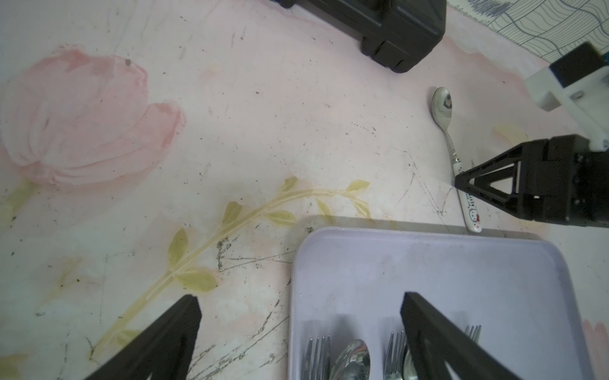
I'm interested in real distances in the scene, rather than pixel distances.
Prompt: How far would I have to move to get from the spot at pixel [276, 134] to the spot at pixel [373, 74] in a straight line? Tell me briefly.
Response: Close to 15.5 cm.

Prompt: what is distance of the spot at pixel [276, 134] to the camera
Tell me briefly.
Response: The camera is 21.1 cm from the spot at pixel [276, 134].

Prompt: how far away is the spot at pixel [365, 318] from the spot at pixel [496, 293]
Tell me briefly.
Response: They're about 17.9 cm apart.

